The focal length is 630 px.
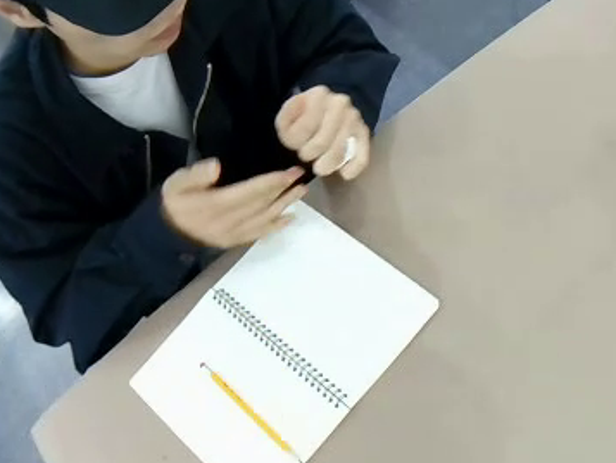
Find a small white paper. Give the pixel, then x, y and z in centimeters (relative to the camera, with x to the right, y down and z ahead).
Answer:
(349, 154), at (3.9, -7.5, 60.8)

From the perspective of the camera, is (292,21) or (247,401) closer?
(247,401)

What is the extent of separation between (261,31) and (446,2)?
1.558m

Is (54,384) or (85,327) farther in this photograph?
(54,384)

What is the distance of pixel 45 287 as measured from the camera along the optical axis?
25.78 inches

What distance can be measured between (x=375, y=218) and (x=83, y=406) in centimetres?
39.5

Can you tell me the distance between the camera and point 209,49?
67.5 cm

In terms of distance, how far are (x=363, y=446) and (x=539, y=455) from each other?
0.558 ft

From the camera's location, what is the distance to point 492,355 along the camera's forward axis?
1.917 ft

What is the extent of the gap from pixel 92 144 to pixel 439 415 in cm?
45.2

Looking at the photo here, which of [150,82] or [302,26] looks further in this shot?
[302,26]

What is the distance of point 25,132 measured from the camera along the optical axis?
605mm

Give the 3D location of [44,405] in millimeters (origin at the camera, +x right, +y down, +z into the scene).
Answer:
(-783, 478, 1671)

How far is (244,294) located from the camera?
67.7 cm

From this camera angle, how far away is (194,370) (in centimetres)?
65.2

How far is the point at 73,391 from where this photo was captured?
0.682 m

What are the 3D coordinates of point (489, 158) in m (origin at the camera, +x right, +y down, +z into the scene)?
(0.202, -0.086, 0.685)

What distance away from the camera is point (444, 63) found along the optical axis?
1.919 metres
